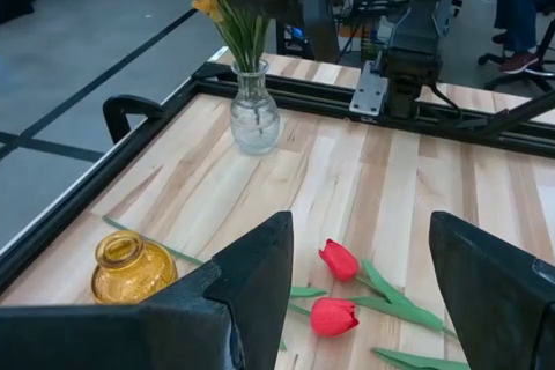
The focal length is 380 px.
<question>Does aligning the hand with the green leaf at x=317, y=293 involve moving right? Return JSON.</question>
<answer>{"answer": false}</answer>
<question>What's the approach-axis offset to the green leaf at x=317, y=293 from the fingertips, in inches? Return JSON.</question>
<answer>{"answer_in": 9}</answer>
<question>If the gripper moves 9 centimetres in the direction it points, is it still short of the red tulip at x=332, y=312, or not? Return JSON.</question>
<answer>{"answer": true}</answer>
